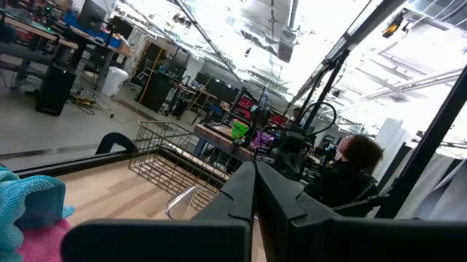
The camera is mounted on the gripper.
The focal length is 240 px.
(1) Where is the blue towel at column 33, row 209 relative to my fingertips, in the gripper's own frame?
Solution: Left 0.235 m / down 0.114 m / forward 0.117 m
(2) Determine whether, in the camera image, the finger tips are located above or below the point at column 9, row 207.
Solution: Above
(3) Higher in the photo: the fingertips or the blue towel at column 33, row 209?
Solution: The fingertips
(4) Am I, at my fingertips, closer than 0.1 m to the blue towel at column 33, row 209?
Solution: No
